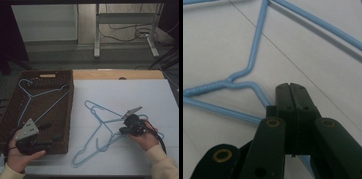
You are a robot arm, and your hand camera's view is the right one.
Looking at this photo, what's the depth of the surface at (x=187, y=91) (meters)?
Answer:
0.122 meters
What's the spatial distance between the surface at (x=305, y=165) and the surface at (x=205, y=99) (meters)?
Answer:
0.085 meters
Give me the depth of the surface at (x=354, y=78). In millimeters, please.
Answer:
114 millimeters
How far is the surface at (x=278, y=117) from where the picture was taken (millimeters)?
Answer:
73 millimeters
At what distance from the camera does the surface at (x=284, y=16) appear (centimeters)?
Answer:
13.0 centimeters
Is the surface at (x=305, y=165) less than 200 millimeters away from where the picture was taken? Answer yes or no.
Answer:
yes
